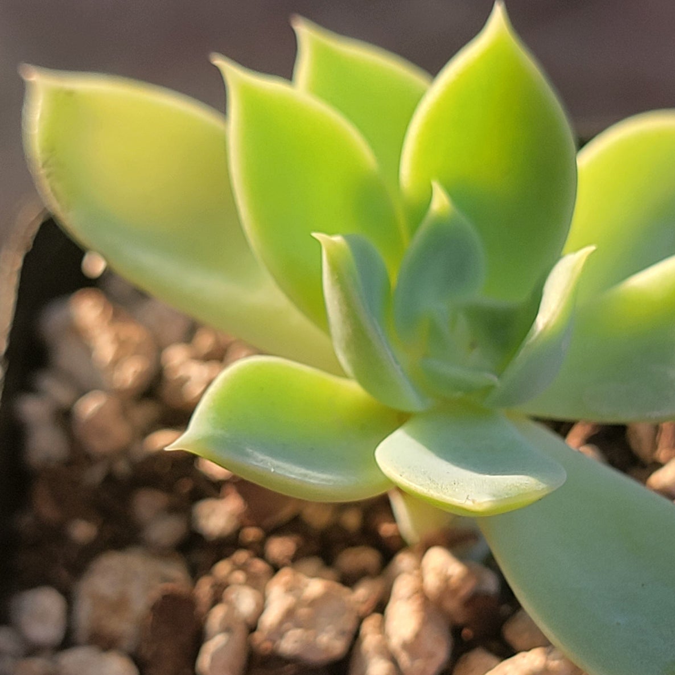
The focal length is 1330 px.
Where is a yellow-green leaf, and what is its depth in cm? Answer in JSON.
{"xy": [159, 201], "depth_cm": 10.8}
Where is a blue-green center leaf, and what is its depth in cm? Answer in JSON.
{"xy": [469, 460], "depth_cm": 9.2}
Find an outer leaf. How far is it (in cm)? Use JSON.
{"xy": [642, 599], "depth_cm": 9.4}
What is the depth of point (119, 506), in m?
0.114
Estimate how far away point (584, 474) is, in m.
0.100
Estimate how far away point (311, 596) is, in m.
0.105
